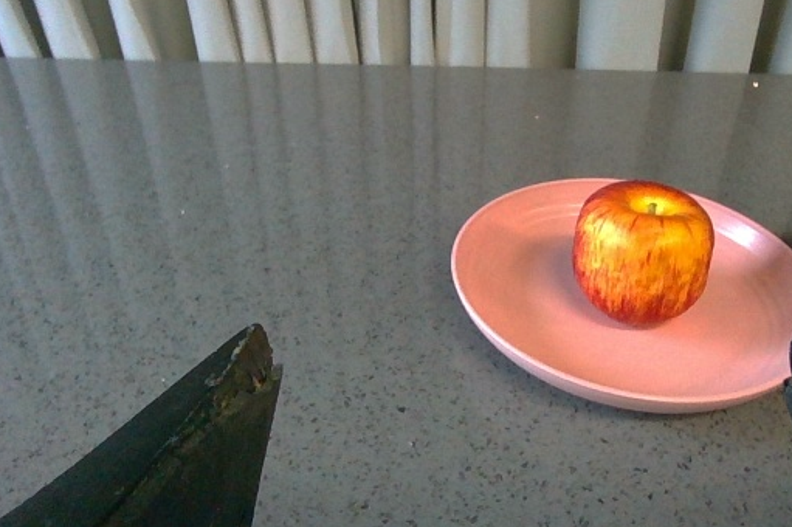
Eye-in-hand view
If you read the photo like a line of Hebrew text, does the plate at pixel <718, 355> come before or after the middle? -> before
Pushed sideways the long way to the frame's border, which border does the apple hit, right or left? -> left
